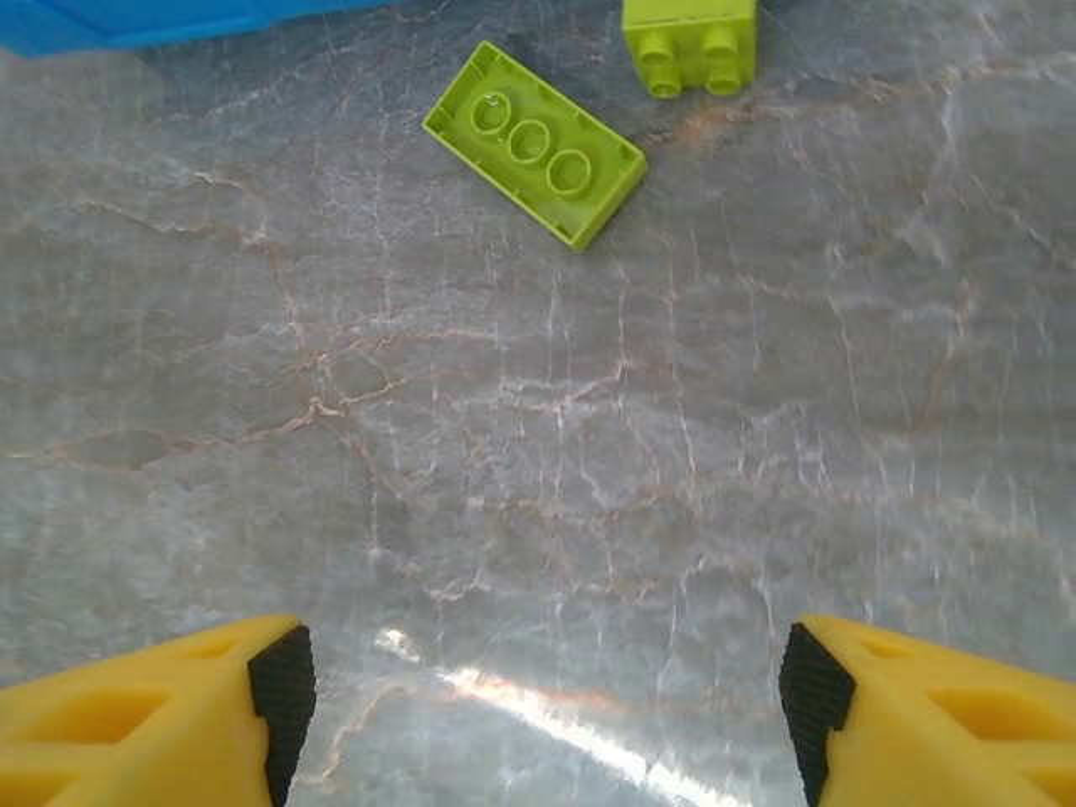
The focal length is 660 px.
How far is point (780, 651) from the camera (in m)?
0.173
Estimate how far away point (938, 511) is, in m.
0.163
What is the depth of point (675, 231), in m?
0.188
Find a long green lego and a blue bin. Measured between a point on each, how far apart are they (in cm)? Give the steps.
Long green lego: pixel (540, 147), depth ≈ 19.3 cm
Blue bin: pixel (36, 26), depth ≈ 22.0 cm
Gap across the image ≈ 17.7 cm
Depth gap = 22.0 - 19.3 = 2.7 cm
Straight-line distance = √(gap across the image² + depth gap²) = √(17.7² + 2.7²) = 17.9 cm
